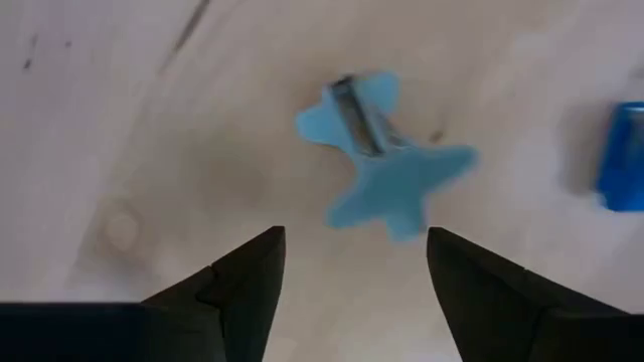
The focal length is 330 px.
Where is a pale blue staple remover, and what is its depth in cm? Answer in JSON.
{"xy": [384, 163], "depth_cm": 7.6}
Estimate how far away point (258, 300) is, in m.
0.078
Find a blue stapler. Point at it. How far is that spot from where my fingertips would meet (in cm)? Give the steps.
Where the fingertips would meet: at (355, 241), depth ≈ 11.0 cm
Blue stapler: at (624, 155), depth ≈ 12.5 cm
Ahead = object depth − fingertip depth = 12.5 − 11.0 = 1.5 cm
Right of the fingertips ≈ 10.6 cm
Down from the fingertips ≈ -3.0 cm
Straight-line distance = √(ahead² + right² + down²) = √(1.5² + 10.6² + (-3.0)²) = 11.1 cm
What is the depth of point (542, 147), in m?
0.126
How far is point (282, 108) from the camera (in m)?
0.112
